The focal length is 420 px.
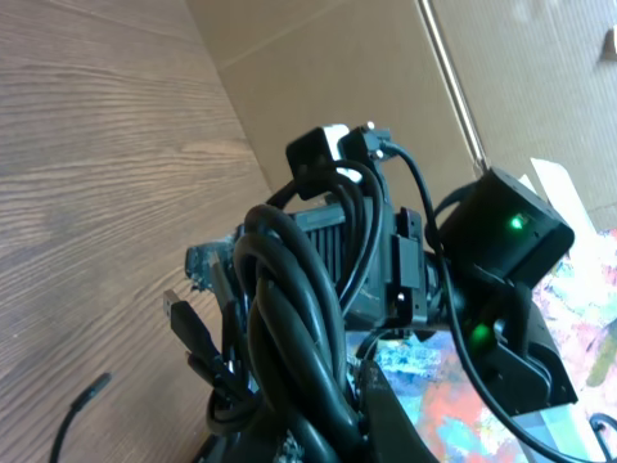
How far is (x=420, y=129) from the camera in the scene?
0.82 meters

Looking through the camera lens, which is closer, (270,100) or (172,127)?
(172,127)

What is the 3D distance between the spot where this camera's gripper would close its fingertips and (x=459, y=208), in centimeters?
21.2

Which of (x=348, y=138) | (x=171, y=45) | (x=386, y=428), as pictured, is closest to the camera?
(x=386, y=428)

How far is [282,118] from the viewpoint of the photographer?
35.20 inches

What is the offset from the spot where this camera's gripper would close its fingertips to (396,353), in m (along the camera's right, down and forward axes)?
(0.206, 0.258, 0.896)

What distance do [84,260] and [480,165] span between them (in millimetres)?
688

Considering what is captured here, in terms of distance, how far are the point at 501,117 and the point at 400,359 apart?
23.21 inches

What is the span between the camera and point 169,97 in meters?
0.71

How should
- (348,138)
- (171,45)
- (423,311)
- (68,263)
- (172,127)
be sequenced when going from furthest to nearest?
(171,45), (172,127), (68,263), (348,138), (423,311)

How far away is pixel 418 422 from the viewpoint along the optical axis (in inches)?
40.25

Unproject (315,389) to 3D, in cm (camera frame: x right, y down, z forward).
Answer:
(0.1, 2.8, 7.3)

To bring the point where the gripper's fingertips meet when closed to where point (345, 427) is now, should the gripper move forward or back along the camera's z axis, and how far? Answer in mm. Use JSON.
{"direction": "back", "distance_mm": 23}

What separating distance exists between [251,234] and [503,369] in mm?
246

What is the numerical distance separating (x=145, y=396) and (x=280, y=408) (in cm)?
46.6

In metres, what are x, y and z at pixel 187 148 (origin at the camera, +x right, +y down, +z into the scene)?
(-0.200, -0.137, 0.708)

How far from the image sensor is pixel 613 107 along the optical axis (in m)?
0.70

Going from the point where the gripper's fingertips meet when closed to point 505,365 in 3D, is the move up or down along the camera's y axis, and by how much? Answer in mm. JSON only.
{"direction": "down", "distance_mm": 56}

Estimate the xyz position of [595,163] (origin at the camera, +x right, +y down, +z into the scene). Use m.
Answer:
(0.537, -0.126, 0.738)

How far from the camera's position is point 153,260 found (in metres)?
0.55

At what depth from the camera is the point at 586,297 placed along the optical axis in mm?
817

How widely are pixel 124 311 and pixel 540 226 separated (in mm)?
434

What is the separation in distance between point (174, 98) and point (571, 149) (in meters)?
0.72

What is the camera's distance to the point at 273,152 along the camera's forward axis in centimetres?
92.0

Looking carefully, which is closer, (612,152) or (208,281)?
(208,281)

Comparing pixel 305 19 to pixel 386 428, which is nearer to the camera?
pixel 386 428

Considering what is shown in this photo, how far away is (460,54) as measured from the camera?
2.488ft
